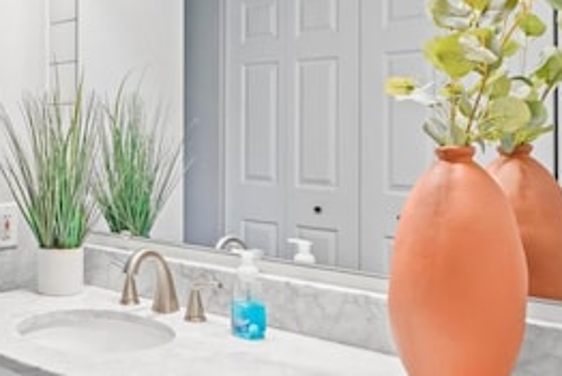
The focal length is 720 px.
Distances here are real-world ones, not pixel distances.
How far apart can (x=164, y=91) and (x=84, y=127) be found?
245mm

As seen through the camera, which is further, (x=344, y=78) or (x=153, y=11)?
(x=153, y=11)

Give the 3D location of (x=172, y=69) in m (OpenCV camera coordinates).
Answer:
(-0.27, -0.30, 1.79)

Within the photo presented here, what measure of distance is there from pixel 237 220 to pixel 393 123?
44cm

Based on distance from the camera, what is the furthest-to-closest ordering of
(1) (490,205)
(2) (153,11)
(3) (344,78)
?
(2) (153,11)
(3) (344,78)
(1) (490,205)

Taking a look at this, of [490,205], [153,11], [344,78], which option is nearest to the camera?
[490,205]

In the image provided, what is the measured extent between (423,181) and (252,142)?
0.57m

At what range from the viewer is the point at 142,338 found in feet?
5.27

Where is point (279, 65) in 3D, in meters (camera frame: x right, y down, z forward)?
(-0.01, -0.27, 1.59)

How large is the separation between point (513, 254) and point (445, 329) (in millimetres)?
142

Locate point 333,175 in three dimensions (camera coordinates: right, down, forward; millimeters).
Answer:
(97, -29, 1516)

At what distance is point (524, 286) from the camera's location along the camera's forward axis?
3.72ft

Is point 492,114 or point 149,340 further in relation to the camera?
point 149,340

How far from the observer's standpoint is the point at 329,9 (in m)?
1.51

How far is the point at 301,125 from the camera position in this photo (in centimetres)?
156

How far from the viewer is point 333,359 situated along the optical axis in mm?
1359

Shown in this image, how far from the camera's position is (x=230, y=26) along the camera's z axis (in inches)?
65.9

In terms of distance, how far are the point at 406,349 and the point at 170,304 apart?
2.06 ft

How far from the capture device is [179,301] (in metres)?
1.68

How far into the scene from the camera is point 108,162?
6.12 ft

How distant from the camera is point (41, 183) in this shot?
1.75 meters

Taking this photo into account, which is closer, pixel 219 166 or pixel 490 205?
pixel 490 205

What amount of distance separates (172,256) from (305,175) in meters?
0.42
